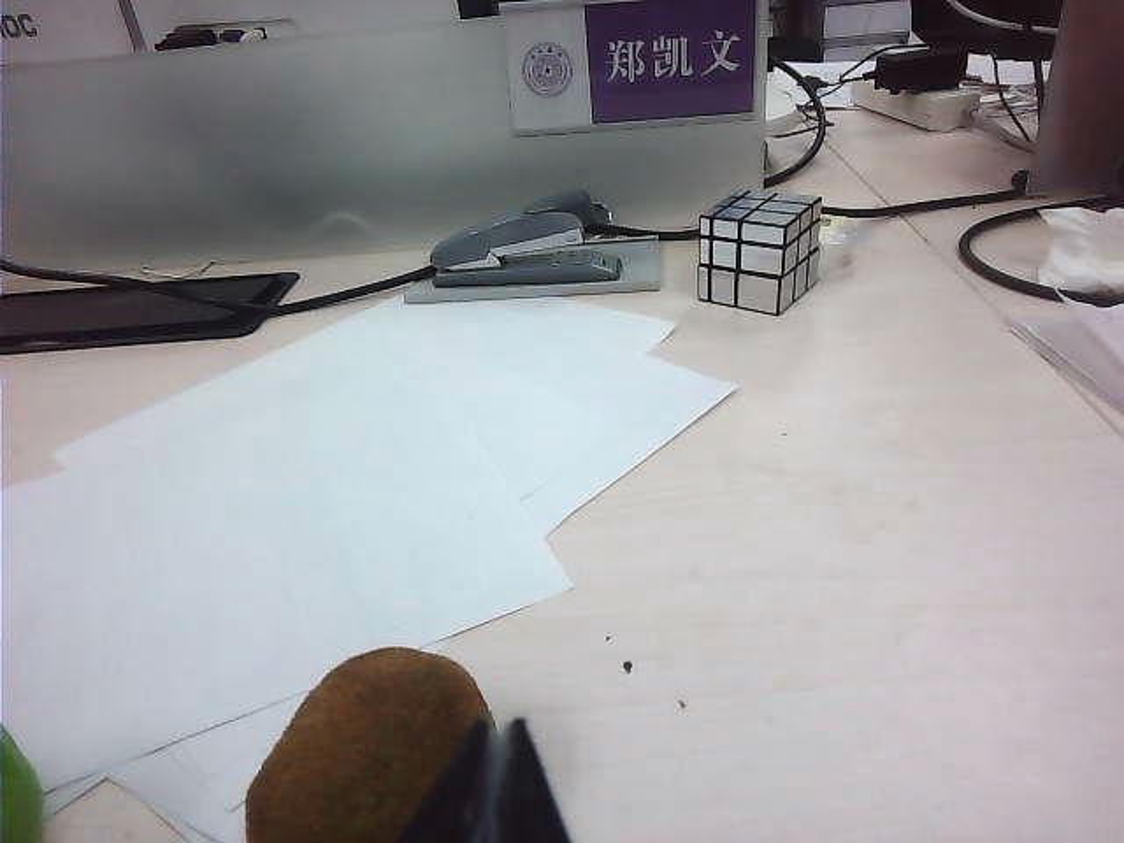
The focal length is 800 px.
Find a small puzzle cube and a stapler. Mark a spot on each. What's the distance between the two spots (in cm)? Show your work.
Small puzzle cube: at (759, 237), depth ≈ 47.7 cm
Stapler: at (540, 250), depth ≈ 56.1 cm
Gap across the image ≈ 13.5 cm
Depth gap = 56.1 − 47.7 = 8.4 cm
Straight-line distance = √(gap across the image² + depth gap²) = √(13.5² + 8.4²) = 15.9 cm
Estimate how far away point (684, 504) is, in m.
0.346
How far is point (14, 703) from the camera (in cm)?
28.6
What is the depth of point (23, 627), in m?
0.319
